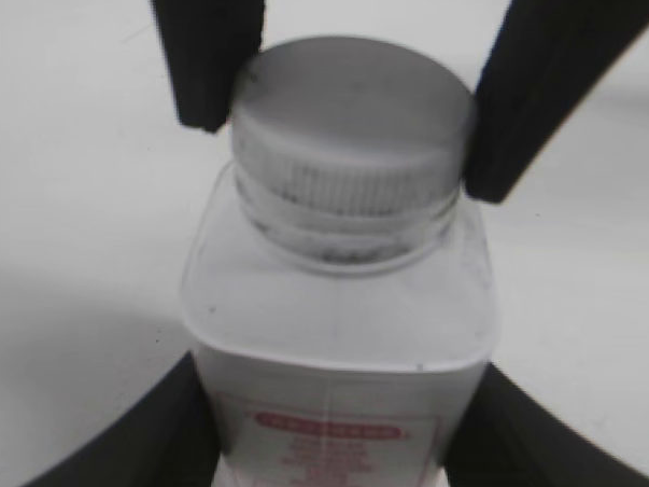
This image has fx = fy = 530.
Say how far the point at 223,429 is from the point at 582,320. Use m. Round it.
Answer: 0.14 m.
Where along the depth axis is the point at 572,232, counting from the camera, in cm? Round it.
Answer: 21 cm.
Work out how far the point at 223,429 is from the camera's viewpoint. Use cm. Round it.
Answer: 10 cm.
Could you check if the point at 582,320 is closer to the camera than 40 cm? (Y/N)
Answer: Y.
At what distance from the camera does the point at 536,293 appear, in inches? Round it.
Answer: 7 in.
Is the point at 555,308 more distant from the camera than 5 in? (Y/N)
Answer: Y.
